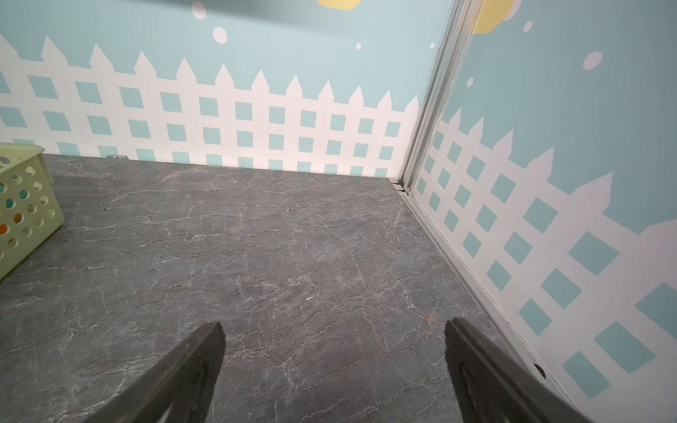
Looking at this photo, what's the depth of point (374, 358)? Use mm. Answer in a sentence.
The range from the camera to point (374, 358) is 212 millimeters.
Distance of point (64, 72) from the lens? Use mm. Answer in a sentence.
The estimated depth of point (64, 72) from the camera is 375 millimeters.
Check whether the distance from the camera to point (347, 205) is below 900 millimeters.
yes
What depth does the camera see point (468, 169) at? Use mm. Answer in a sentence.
From the lens, point (468, 169) is about 407 millimeters away.
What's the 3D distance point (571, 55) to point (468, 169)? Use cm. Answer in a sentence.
The distance separating point (571, 55) and point (468, 169) is roughly 17.8 centimeters.
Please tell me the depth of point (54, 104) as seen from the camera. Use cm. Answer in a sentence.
The estimated depth of point (54, 104) from the camera is 39.3 centimeters.
